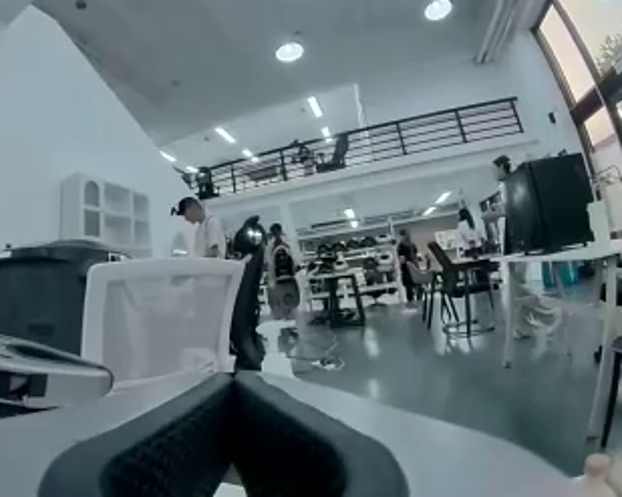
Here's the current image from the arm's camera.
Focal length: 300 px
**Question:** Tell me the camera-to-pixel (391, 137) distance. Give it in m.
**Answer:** 6.34 metres

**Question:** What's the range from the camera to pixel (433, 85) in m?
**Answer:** 6.21 metres

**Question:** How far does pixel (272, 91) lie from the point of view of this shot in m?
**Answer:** 6.81 metres

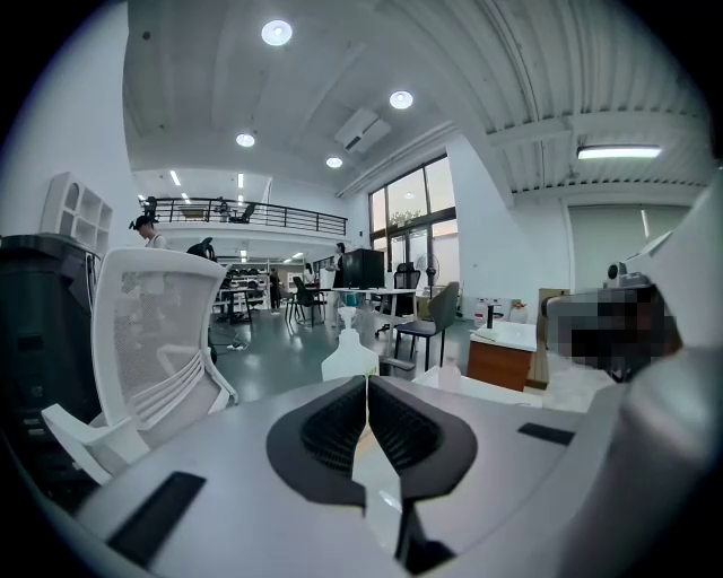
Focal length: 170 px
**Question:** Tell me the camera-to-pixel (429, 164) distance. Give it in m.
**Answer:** 4.25 metres

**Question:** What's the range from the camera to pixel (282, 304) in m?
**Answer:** 5.73 metres

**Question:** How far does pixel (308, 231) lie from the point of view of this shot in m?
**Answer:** 6.01 metres

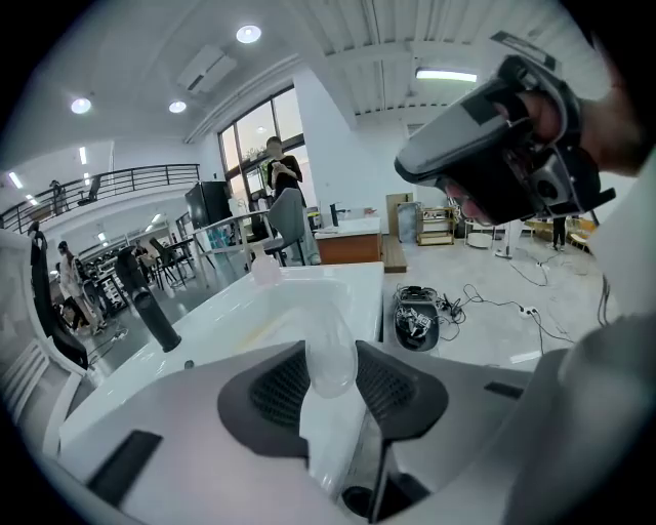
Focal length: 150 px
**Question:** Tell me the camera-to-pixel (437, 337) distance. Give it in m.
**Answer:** 0.88 metres

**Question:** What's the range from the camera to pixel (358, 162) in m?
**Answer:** 3.16 metres

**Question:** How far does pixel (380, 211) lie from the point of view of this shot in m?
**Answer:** 3.46 metres

